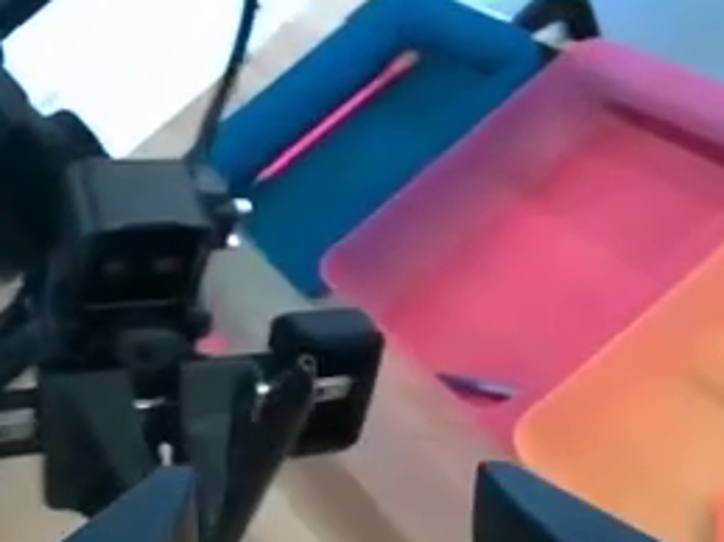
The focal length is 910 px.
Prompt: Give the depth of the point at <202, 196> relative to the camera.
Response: 318 millimetres.

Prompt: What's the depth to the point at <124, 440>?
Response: 289 millimetres.

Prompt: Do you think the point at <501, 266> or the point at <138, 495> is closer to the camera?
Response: The point at <138, 495>.

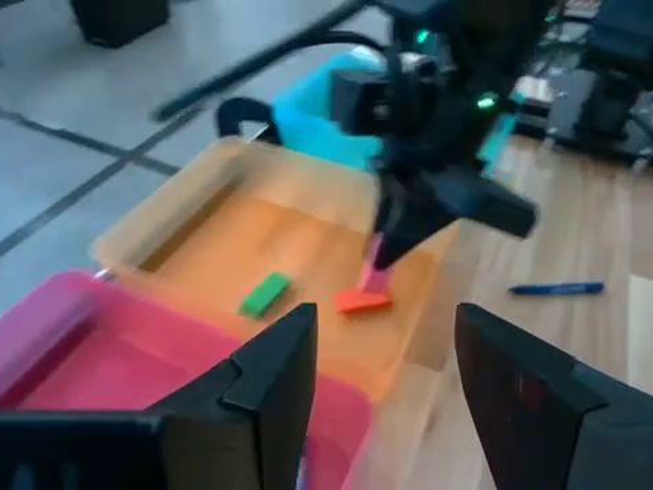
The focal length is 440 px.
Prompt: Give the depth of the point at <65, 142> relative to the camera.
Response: 2142 millimetres.

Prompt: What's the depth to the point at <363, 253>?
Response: 421 millimetres.

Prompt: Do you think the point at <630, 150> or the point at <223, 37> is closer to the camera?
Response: The point at <630, 150>.

